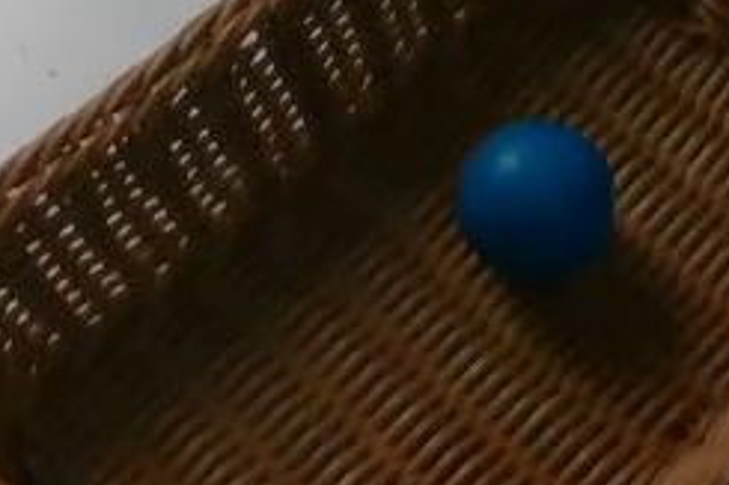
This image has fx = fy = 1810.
> In the image, to move the ball to the basket seen at (197, 391), is the direction down or up?
(A) up
(B) down
(B)
> Is the ball less than 2 centimetres in width?
(A) Yes
(B) No
(B)
> Going by the photo, to move the ball to where the basket seen at (197, 391) is, would you go right or left?
(A) right
(B) left
(B)
